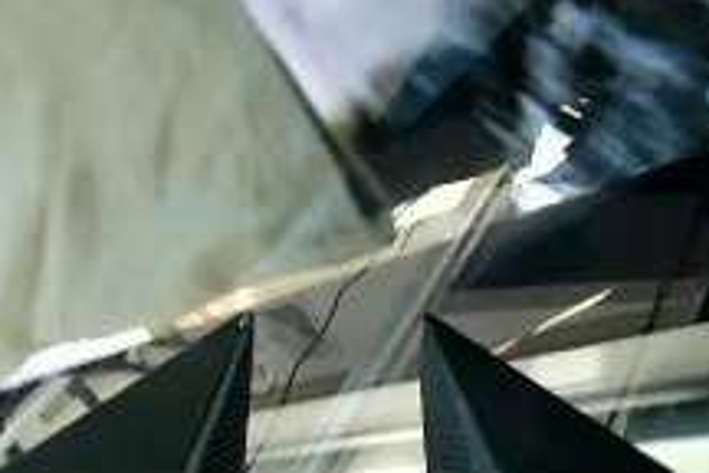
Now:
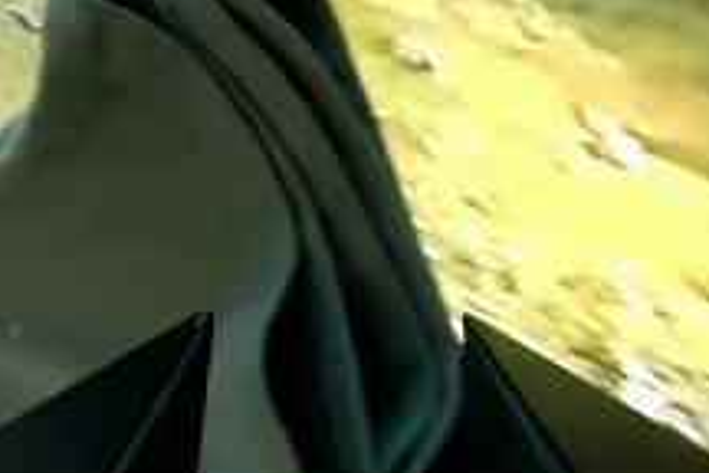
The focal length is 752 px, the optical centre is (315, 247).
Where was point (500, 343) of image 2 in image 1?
on the gripper
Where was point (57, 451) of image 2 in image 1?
on the gripper
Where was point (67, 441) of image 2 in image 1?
on the gripper
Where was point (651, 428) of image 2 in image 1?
on the gripper
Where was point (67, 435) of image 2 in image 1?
on the gripper
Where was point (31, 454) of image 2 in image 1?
on the gripper
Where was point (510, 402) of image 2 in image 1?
on the gripper
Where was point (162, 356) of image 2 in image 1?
on the gripper
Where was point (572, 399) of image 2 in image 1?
on the gripper
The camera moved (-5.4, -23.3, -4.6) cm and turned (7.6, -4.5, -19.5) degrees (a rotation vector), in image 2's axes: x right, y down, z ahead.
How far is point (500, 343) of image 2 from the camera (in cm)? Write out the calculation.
Same point in image 1: it moves with the camera, so can't triangulate
Estimated depth: about 14.8 cm
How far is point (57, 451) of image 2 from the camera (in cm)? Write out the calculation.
Same point in image 1: it moves with the camera, so can't triangulate
Estimated depth: about 10.3 cm
